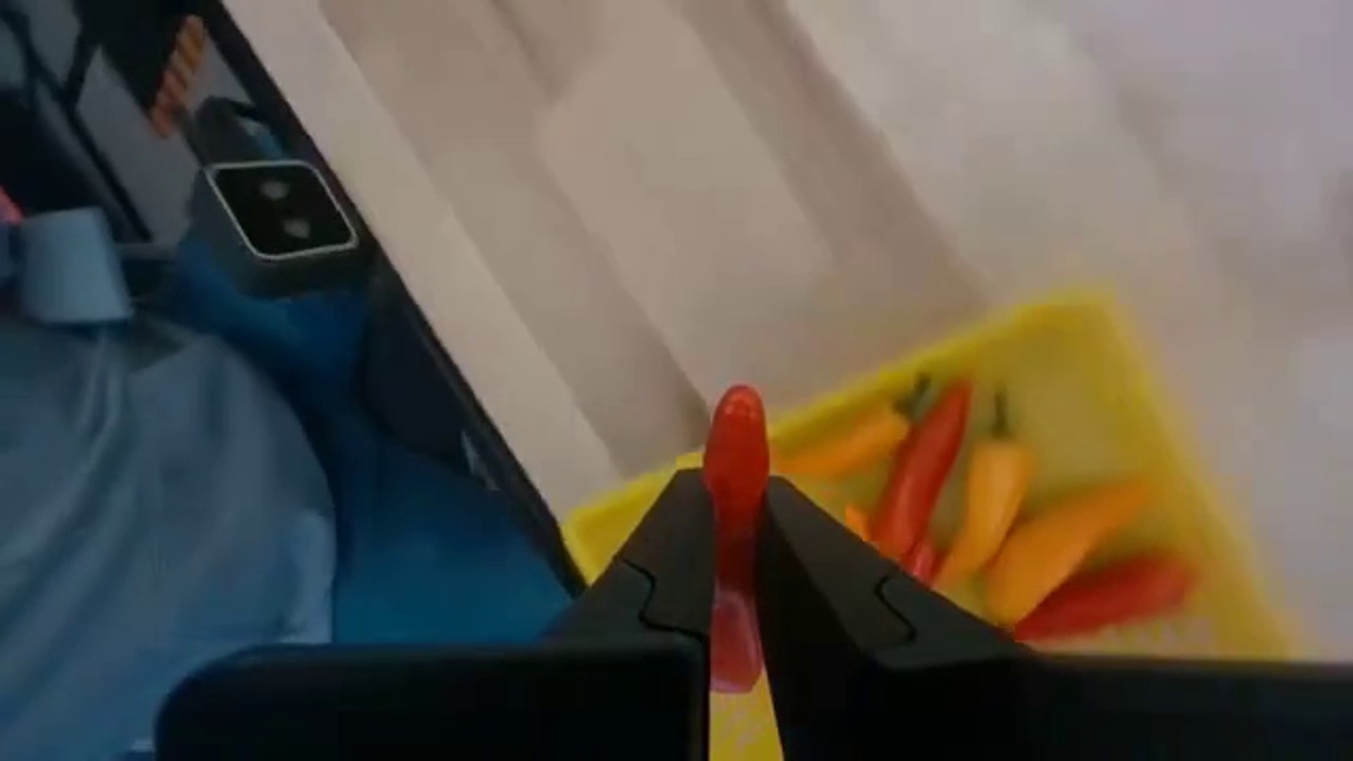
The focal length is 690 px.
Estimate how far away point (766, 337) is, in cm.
21.7
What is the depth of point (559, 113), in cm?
23.0
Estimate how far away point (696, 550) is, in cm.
7.7
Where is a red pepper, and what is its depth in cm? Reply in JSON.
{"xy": [927, 453], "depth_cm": 19.0}
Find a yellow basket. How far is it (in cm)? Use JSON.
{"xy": [1053, 349], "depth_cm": 17.7}
